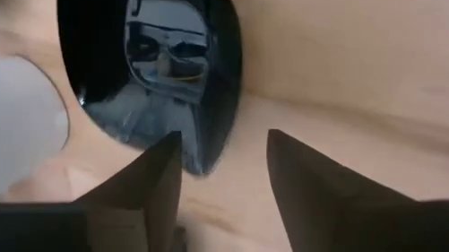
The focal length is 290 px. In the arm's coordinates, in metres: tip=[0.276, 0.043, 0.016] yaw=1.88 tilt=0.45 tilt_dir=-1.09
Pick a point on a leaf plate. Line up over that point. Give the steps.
Leaf plate: at (149, 46)
Spot straight below the gripper: (232, 136)
Offset right in the picture ≈ -0.039 m
Offset up in the picture ≈ 0.030 m
Picture right, in the arm's axes = (cos(yaw), sin(yaw)) = (cos(1.88), sin(1.88)) = (-0.304, 0.953)
Picture up, in the arm's axes = (-sin(yaw), cos(yaw)) = (-0.953, -0.304)
Move = offset right × picture right + offset up × picture up = -0.039 × (-0.304, 0.953) + 0.030 × (-0.953, -0.304) = (-0.017, -0.046) m
Target = tip + move = (0.276, 0.043) + (-0.017, -0.046) = (0.259, -0.003) m
Distance to move = √((-0.017)² + (-0.046)²) = 0.049 m
Lined up before the move (within 0.02 m)? 0.049 ≥ 0.02, so no
